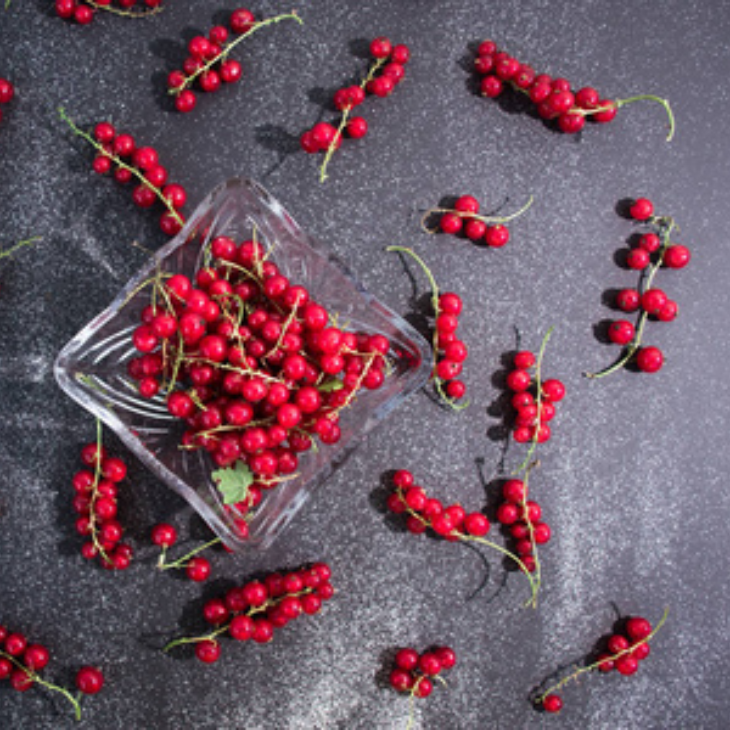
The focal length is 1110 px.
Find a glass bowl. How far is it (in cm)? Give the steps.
Position in the image: (161, 429)
Edges: (122, 439), (356, 283)
Apparent span = √((356 - 122)² + (439 - 283)²) = 281 px
Physical span ≈ 10.3 cm
Distance from the camera = focal length · physical span / apparent span = 1110 · 10.3 / 281 = 40.7 cm
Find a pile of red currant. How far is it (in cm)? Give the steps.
Position in the image: (249, 366)
Edges: (186, 276), (307, 448)
Apparent span = √((307 - 186)² + (448 - 276)²) = 210 px
Physical span ≈ 7.4 cm
Distance from the camera = focal length · physical span / apparent span = 1110 · 7.4 / 210 = 39.1 cm
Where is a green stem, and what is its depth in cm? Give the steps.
Position in the image: (641, 290)
Edges: (604, 375), (670, 217)
Apparent span = √((670 - 604)² + (375 - 217)²) = 171 px
Physical span ≈ 6.8 cm
Distance from the camera = focal length · physical span / apparent span = 1110 · 6.8 / 171 = 44.1 cm
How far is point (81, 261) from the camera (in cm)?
42.9
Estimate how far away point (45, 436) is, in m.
0.429
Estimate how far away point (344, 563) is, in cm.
43.2
